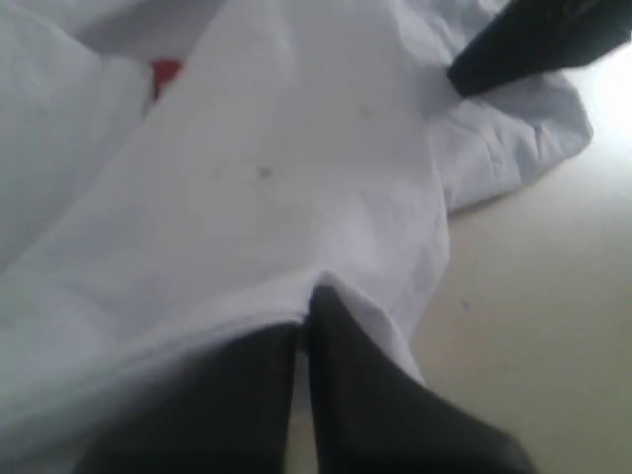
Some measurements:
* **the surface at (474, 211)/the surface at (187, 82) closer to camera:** The surface at (187, 82)
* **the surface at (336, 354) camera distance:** 3.2 in
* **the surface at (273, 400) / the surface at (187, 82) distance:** 7.5 in
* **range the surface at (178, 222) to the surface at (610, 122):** 12.6 in
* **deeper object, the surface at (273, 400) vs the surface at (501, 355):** The surface at (501, 355)
